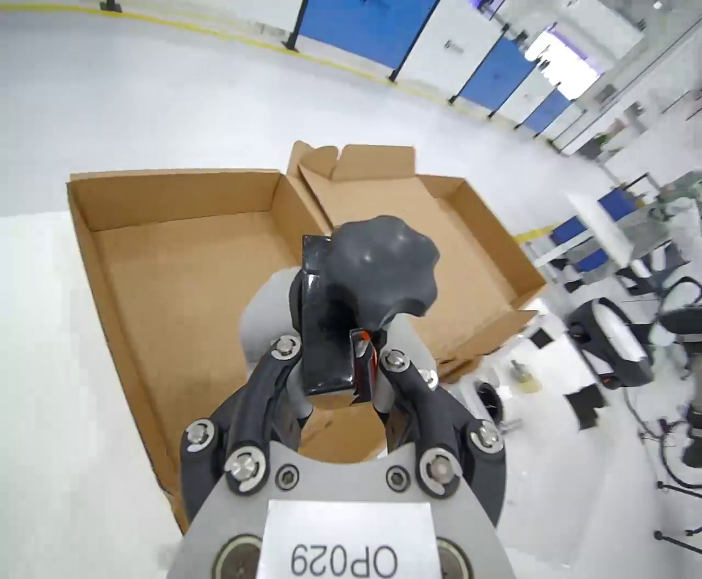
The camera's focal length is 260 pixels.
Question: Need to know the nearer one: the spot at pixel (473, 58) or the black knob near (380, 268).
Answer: That would be the black knob near (380, 268).

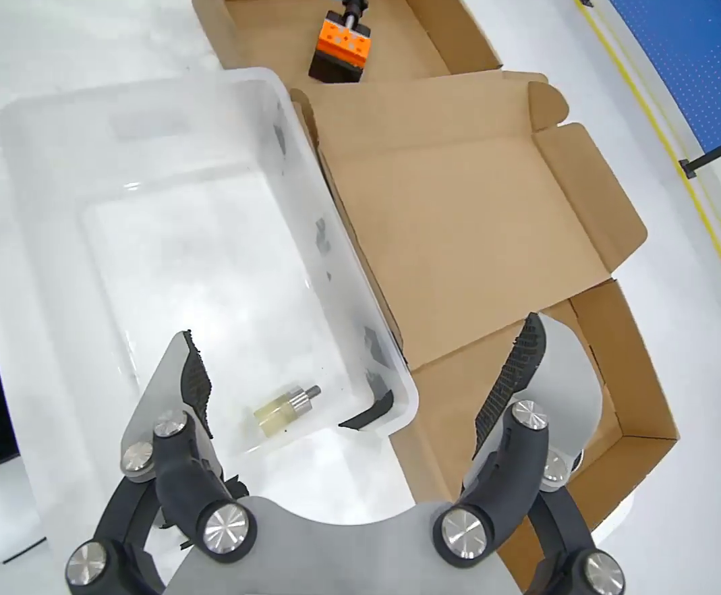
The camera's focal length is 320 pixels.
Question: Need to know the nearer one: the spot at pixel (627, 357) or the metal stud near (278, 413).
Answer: That would be the metal stud near (278, 413).

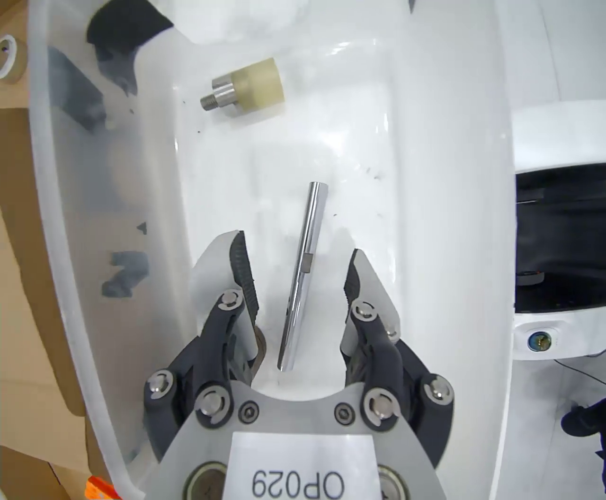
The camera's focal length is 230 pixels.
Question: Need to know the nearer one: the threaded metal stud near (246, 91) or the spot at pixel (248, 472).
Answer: That would be the spot at pixel (248, 472).

